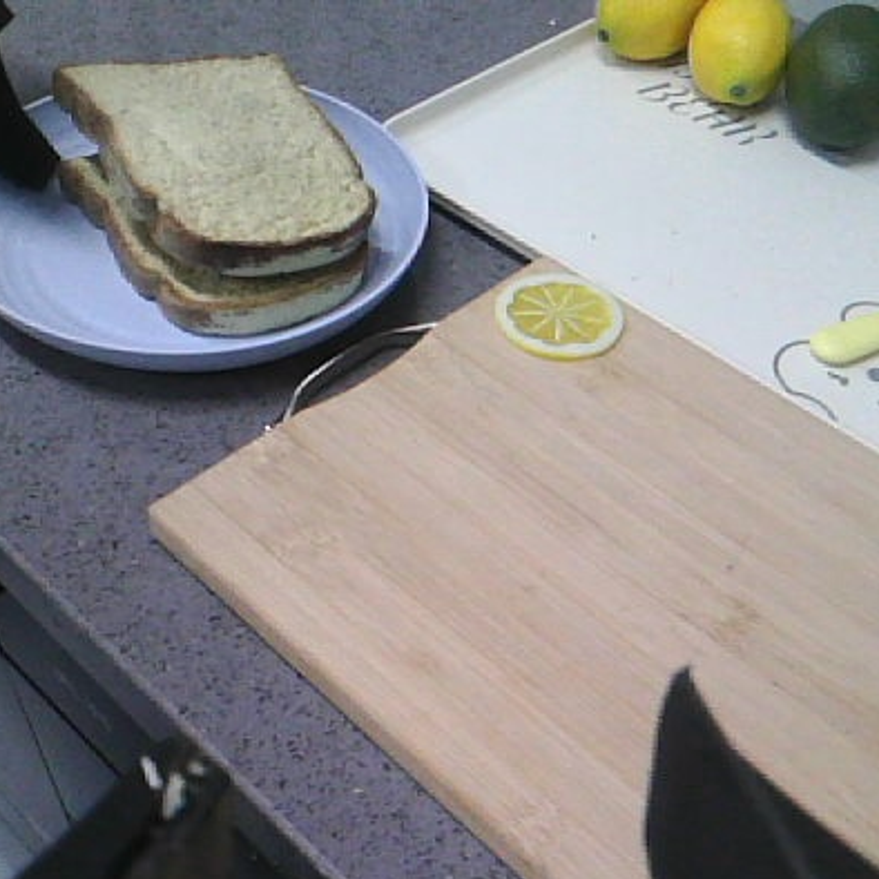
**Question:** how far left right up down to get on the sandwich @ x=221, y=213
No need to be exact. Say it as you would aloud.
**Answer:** Left by nine centimetres and up by two centimetres.

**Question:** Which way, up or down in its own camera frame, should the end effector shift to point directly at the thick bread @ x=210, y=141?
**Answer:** Up.

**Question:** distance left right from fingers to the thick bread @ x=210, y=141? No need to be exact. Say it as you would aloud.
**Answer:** Left by ten centimetres.

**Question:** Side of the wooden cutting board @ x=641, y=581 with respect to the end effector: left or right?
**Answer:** Right.

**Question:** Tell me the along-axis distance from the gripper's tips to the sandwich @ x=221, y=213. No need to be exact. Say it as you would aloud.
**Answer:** Thirty-nine centimetres.

